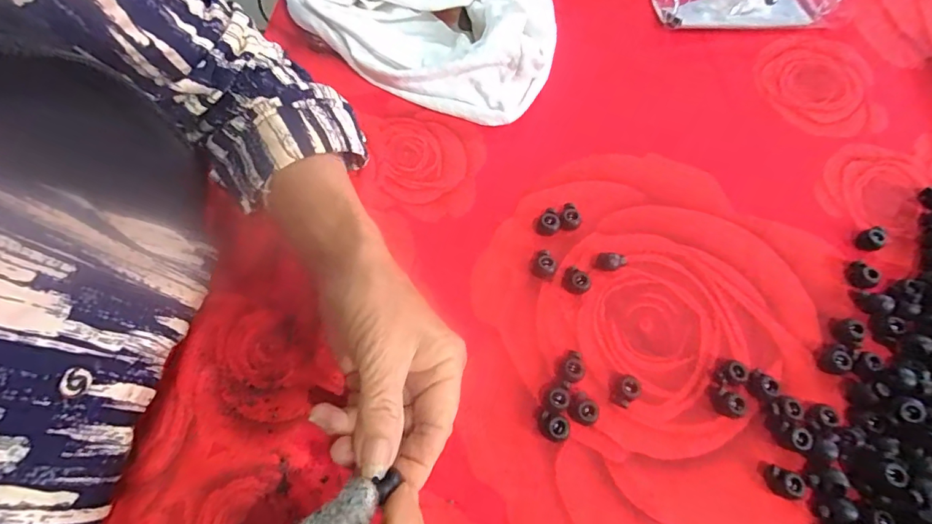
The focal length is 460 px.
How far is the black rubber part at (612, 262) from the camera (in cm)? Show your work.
Edges: (594, 261), (626, 261)
Actual size ≈ 2.2 cm
Size in pixels = 626 − 594 = 32 px
Depth = focal length × actual size / size in pixels = 460 × 2.2 / 32 = 31.6 cm
